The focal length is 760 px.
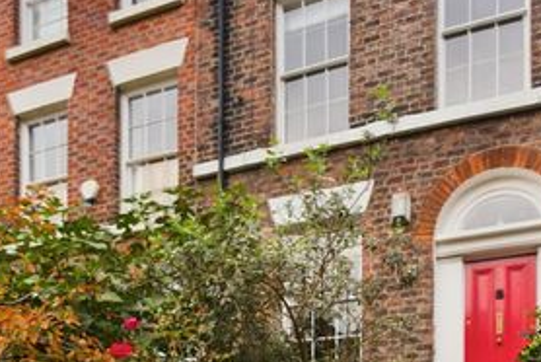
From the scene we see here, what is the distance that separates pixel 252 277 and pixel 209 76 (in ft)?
15.9

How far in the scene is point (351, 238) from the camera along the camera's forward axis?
6.52 meters

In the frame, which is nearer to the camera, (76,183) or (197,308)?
(197,308)

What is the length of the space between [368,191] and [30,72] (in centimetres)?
615

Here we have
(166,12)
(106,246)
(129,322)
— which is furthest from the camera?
(166,12)

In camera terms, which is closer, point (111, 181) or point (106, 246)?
point (106, 246)

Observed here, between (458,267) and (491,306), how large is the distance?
1.81ft

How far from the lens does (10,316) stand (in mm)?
4810

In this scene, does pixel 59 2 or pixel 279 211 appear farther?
pixel 59 2

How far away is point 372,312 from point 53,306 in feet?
9.53

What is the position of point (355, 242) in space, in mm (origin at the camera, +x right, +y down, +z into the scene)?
(747, 540, 6600)

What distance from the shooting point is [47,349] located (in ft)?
17.5

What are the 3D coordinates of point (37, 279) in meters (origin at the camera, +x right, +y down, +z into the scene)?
(-1.67, 0.72, 5.66)

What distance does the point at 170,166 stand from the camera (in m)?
10.6

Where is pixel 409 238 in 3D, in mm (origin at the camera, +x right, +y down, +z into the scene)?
(1440, 592, 7707)

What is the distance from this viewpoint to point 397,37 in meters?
8.74

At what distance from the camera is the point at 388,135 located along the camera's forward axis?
8474 millimetres

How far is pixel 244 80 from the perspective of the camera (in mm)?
9869

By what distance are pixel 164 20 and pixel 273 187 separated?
10.1 feet

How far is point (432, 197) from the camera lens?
26.8ft

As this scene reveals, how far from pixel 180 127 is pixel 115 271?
447 centimetres

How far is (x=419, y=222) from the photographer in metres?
8.18

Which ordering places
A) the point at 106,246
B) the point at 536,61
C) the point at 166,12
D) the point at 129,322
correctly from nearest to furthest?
the point at 129,322 < the point at 106,246 < the point at 536,61 < the point at 166,12
